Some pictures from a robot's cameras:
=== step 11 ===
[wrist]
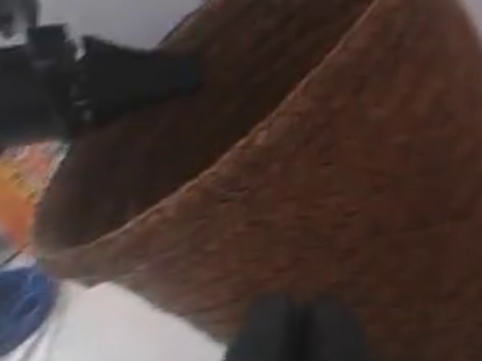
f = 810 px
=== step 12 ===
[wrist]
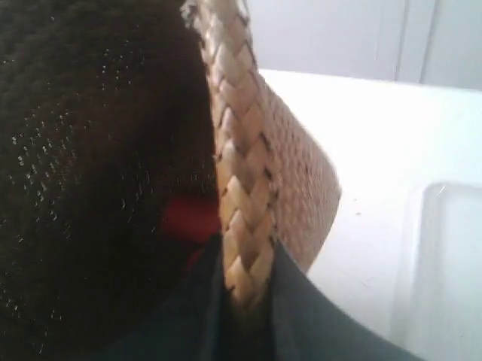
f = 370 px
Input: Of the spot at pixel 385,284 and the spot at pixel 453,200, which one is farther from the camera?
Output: the spot at pixel 453,200
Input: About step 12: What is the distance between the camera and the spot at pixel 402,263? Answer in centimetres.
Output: 38.4 cm
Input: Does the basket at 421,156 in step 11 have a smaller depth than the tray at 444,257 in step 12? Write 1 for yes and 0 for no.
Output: 1
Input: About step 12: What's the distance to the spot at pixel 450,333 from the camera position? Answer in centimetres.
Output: 32.3 cm
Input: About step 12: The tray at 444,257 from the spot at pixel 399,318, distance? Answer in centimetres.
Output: 9.0 cm
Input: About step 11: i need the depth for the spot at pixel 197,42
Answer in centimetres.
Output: 52.3 cm
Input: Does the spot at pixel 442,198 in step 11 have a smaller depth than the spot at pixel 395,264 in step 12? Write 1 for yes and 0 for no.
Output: 1
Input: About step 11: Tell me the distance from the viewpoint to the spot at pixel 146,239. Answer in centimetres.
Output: 29.0 cm
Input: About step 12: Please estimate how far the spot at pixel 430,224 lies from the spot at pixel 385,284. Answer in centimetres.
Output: 9.8 cm
